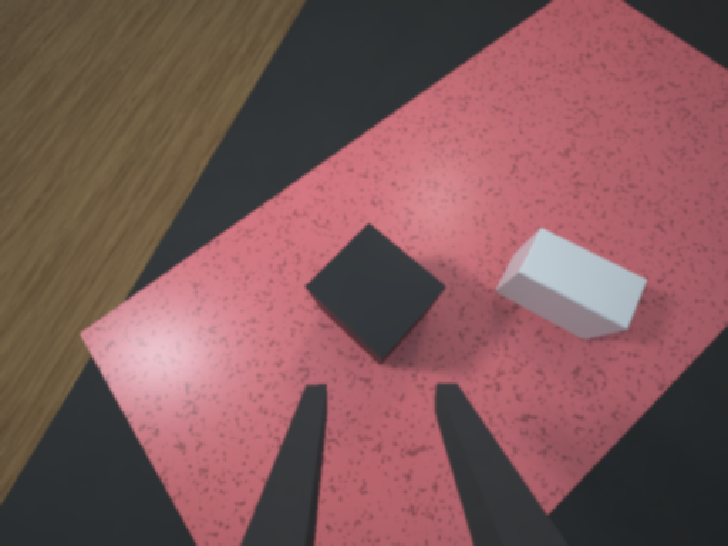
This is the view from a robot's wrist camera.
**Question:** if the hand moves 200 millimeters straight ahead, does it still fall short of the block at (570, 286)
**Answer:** Nope.

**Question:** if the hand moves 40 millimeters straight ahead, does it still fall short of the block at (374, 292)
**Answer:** Yep.

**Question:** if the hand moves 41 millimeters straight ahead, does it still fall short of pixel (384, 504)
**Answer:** Yep.

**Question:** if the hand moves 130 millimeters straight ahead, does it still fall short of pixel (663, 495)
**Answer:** Nope.

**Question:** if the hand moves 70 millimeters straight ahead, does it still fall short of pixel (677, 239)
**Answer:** Yep.

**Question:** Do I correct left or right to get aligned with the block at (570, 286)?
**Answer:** Right.

